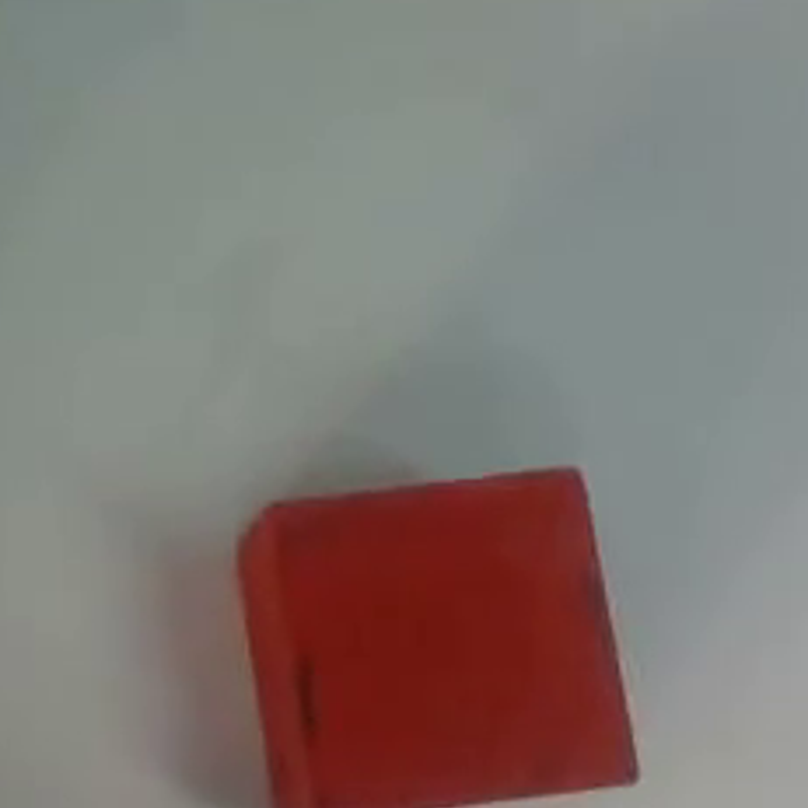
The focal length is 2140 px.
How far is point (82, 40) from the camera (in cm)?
39.2
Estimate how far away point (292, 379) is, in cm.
38.0
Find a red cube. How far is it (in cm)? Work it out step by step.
Pixel: (428, 620)
Edge pixels: (415, 488), (456, 807)
Apparent size = √((456 − 415)² + (807 − 488)²) = 322 px
Actual size ≈ 4.8 cm
Depth = focal length × actual size ÷ apparent size = 2140 × 4.8 ÷ 322 = 31.9 cm
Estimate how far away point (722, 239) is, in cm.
39.1
